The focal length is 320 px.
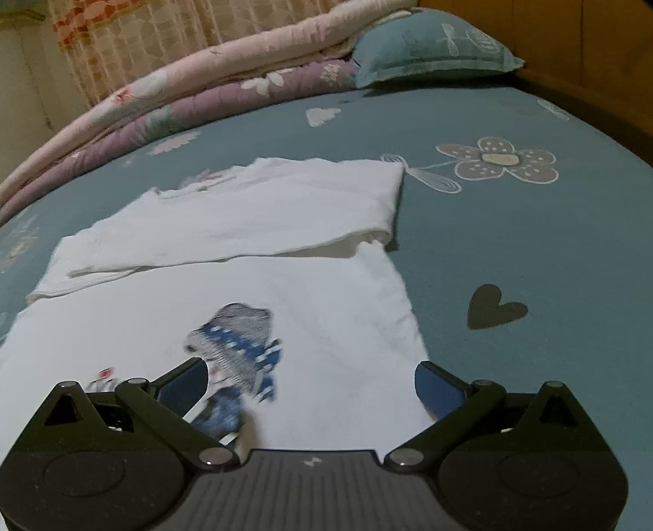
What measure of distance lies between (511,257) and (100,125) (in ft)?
3.703

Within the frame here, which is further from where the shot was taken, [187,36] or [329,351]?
[187,36]

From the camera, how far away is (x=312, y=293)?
221 millimetres

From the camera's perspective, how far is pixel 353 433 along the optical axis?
0.142 meters

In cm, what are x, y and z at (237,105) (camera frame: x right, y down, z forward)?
(-23.6, -44.2, 79.1)

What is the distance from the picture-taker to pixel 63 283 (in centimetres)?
31.1

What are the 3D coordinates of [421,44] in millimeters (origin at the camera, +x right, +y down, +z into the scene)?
(229, -526, 615)

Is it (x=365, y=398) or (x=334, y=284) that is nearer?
(x=365, y=398)

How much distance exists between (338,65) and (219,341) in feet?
2.669

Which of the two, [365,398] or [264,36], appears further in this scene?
[264,36]

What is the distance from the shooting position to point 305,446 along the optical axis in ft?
0.462

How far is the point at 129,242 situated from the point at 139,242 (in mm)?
22

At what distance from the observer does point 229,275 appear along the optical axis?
0.253m

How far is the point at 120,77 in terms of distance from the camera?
182.8 centimetres

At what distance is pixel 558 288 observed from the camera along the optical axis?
0.600 feet

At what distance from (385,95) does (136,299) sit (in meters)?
0.650

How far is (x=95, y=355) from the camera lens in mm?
210
